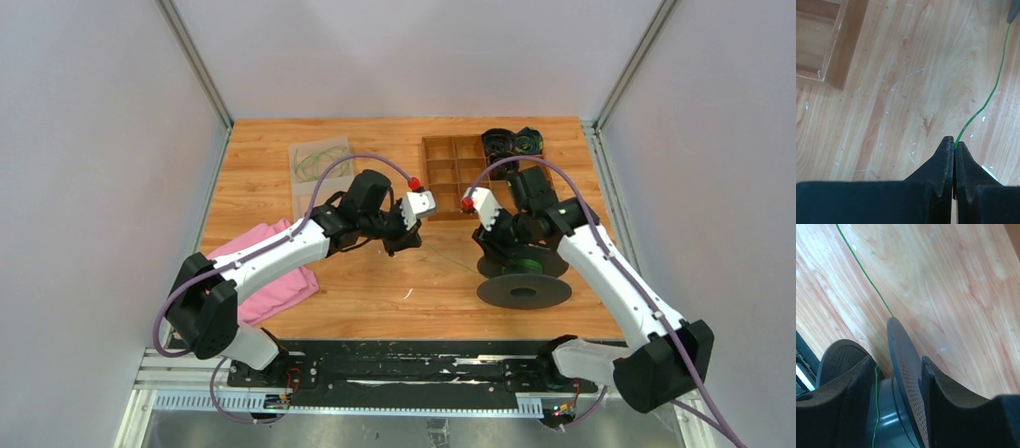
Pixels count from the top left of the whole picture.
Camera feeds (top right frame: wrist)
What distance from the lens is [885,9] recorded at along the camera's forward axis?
0.320 m

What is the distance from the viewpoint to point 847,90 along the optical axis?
313mm

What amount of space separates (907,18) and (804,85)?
155 mm

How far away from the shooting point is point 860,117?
307 millimetres

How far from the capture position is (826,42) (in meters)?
0.321

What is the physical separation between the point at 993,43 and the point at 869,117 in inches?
7.24

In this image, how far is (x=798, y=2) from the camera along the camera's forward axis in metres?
0.303

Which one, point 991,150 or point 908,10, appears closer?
point 991,150

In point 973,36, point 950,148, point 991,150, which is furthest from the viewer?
point 973,36

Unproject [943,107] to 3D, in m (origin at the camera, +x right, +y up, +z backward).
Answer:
(0.045, 0.006, -0.293)

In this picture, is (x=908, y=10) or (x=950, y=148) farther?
(x=908, y=10)

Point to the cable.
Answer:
[996, 83]

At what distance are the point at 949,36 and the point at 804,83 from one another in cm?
19.0

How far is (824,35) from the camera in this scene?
323mm

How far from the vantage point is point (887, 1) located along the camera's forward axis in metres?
0.321

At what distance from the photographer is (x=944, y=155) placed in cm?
11.1

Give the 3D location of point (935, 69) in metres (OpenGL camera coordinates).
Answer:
(0.036, 0.054, -0.301)

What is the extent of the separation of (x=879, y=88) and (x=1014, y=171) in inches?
7.78
